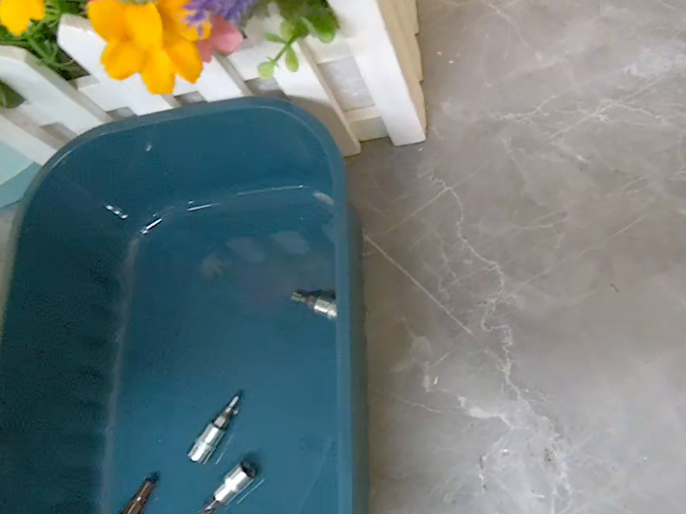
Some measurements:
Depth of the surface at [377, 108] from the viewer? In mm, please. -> 296 mm.
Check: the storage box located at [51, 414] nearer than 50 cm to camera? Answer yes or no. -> Yes.
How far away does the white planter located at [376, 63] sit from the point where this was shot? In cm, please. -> 26.8 cm.
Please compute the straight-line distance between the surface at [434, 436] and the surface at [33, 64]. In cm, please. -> 23.1 cm.
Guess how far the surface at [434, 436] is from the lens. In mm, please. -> 272 mm.
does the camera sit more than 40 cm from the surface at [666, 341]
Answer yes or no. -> No.
